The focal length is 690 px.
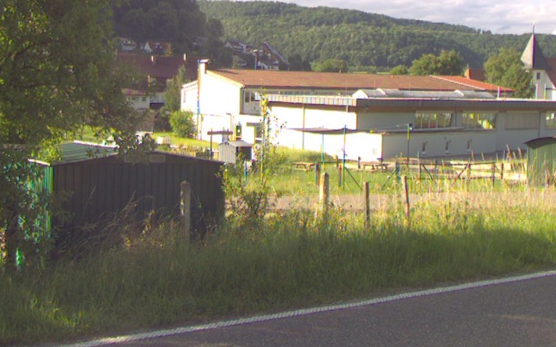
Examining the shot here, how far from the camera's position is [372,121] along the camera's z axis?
60847 mm

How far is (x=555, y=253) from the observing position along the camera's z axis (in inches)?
327

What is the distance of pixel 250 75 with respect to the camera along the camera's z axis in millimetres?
74795

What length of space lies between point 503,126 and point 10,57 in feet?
226

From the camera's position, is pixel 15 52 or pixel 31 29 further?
pixel 31 29

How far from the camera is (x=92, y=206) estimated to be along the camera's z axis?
855cm

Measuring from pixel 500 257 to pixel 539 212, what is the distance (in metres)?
2.47

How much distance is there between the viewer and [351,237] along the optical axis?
723 cm

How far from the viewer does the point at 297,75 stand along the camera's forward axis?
80.3m

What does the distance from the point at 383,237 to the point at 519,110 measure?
69077 mm

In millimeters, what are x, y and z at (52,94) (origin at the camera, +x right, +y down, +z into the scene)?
(-1976, -665, 5816)

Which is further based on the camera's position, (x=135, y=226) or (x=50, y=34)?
(x=135, y=226)

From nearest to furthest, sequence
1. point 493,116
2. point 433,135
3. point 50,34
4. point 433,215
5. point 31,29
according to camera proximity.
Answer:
point 50,34 → point 31,29 → point 433,215 → point 433,135 → point 493,116

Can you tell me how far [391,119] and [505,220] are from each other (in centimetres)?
5350

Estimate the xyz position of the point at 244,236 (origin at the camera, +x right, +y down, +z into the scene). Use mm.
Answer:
(-405, 683, 7966)

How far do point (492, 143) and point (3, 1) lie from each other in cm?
6788

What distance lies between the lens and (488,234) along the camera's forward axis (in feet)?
27.0

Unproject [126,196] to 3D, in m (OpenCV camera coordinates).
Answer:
(-1.97, 0.29, 8.79)

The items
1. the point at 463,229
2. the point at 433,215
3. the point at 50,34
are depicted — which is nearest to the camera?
the point at 50,34

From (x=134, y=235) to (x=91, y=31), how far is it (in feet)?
7.82

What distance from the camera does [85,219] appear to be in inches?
277

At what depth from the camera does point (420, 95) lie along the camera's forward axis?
62571mm

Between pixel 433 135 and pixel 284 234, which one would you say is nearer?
pixel 284 234
